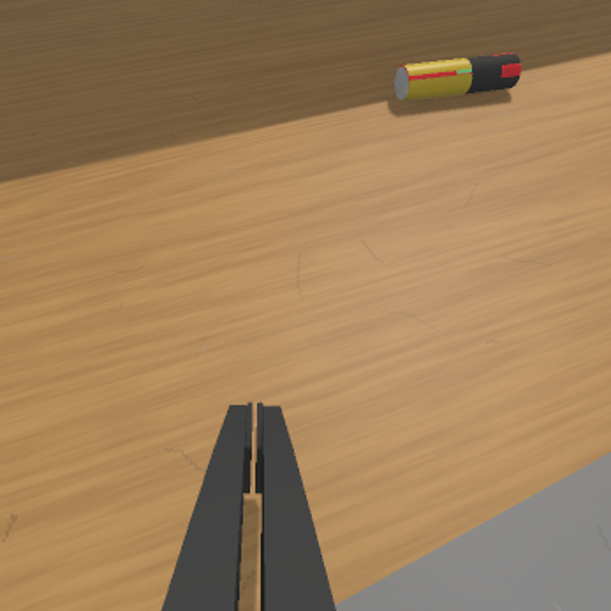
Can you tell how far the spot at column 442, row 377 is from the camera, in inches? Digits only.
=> 5
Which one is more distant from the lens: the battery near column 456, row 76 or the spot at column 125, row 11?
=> spot at column 125, row 11
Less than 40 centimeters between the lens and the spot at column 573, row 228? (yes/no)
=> Yes
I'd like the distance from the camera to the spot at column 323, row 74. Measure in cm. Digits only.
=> 24
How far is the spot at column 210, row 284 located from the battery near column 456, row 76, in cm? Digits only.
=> 14
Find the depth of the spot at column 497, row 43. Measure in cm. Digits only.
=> 26
